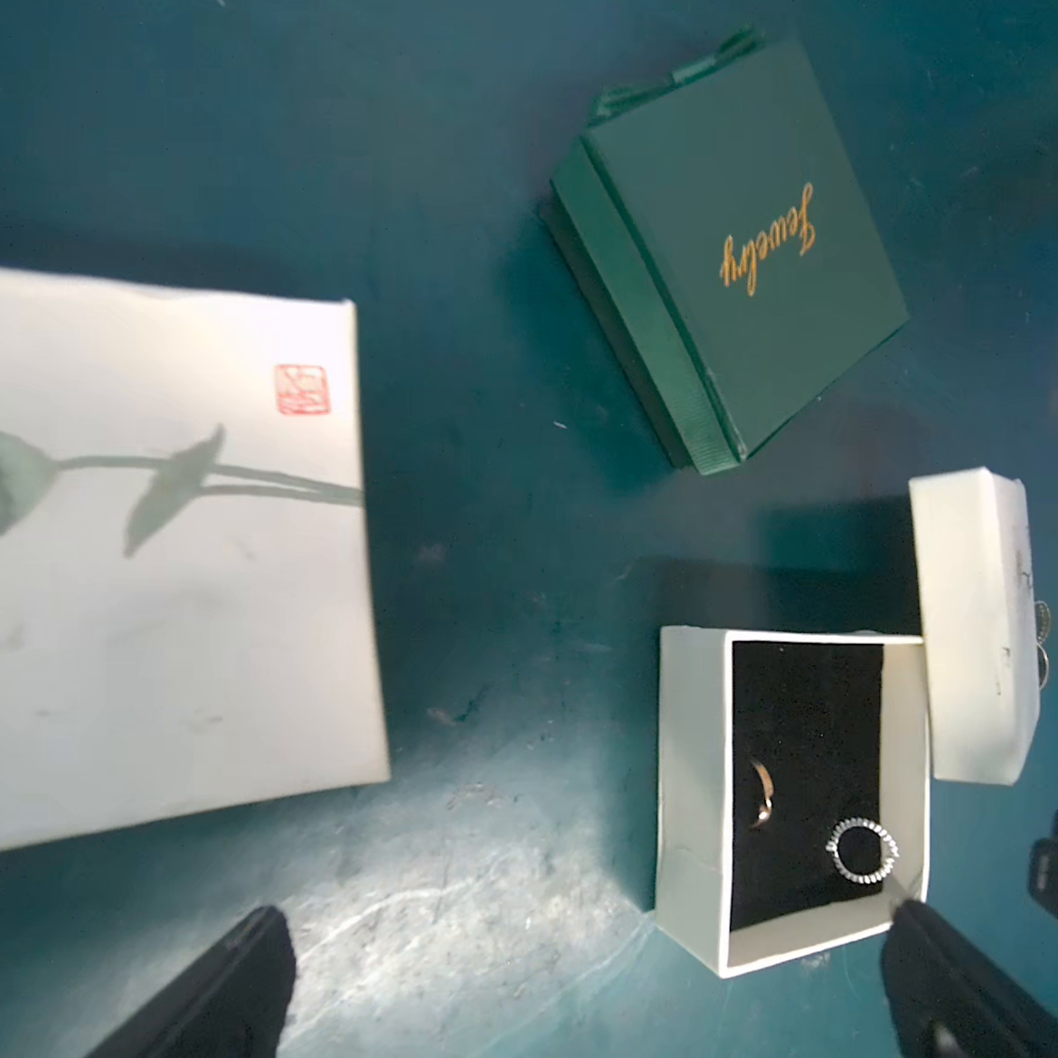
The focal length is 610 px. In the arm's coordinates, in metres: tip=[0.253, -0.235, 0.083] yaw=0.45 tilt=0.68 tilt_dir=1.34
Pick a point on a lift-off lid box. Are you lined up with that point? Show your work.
Lift-off lid box: pixel (690, 790)
Where the gripper would land if lowered straight down: (464, 776)
Error right in the image ≈ 0.060 m
Error up in the image ≈ -0.008 m
Image right, in the arm's axes = (cos(yaw), sin(yaw)) = (cos(0.45), sin(0.45)) = (0.900, 0.435)
Image up, in the arm's axes = (-sin(yaw), cos(yaw)) = (-0.435, 0.900)
Move = error right × image right + error up × image up = 0.060 × (0.900, 0.435) + (-0.008) × (-0.435, 0.900) = (0.057, 0.019) m
New position = tip + move = (0.253, -0.235) + (0.057, 0.019) = (0.310, -0.216) m
Length of the move = √(0.057² + 0.019²) = 0.060 m
Lined up (within 0.02 m)? 0.060 ≥ 0.02, so no
